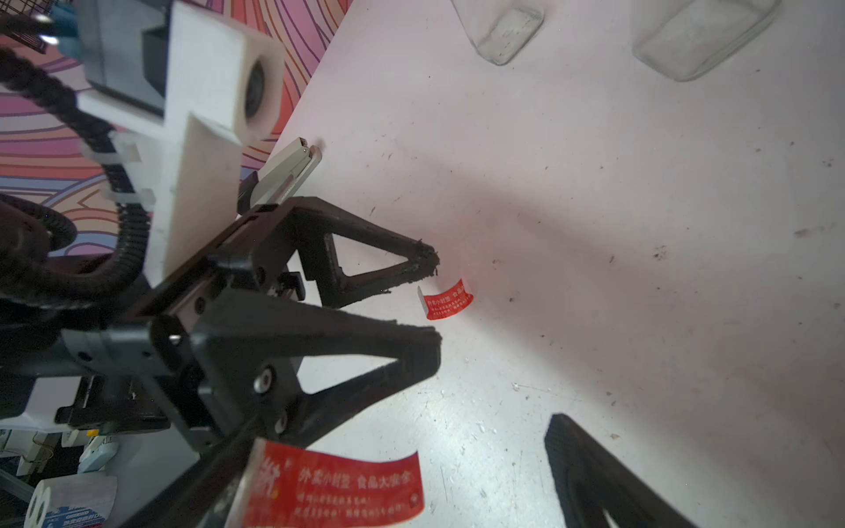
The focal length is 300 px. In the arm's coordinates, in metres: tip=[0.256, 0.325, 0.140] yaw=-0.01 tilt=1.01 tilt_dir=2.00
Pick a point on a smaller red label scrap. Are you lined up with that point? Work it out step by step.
Smaller red label scrap: at (444, 305)
Spot straight below the gripper: (520, 417)
Offset right in the picture ≈ -0.049 m
Offset up in the picture ≈ 0.077 m
Picture right, in the arm's axes = (cos(yaw), sin(yaw)) = (cos(-0.01), sin(-0.01)) = (1.000, -0.010)
Picture up, in the arm's axes = (-sin(yaw), cos(yaw)) = (0.010, 1.000)
Move = offset right × picture right + offset up × picture up = -0.049 × (1.000, -0.010) + 0.077 × (0.010, 1.000) = (-0.048, 0.077) m
New position = tip + move = (0.256, 0.325) + (-0.048, 0.077) = (0.208, 0.402) m
Distance to move = √((-0.048)² + 0.077²) = 0.091 m
Lined up (within 0.02 m)? 0.091 ≥ 0.02, so no
